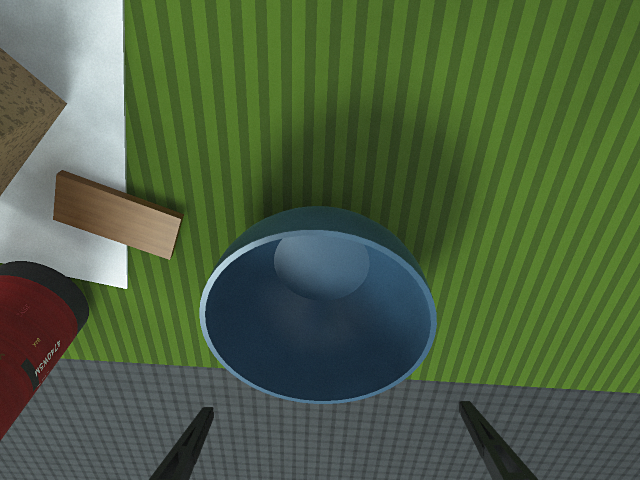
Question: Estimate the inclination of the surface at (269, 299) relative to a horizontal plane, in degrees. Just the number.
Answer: 46

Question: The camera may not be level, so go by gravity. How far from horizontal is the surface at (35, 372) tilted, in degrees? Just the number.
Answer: 90

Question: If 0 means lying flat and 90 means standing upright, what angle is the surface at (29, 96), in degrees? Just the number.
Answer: 90

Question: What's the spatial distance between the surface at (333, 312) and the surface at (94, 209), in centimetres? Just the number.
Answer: 15.1

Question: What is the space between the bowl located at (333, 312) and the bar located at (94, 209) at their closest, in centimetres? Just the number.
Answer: 3.9

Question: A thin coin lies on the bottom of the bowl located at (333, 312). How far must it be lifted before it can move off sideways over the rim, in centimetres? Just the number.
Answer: 5.4

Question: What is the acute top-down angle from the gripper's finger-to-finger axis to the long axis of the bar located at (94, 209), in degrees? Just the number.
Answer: 25

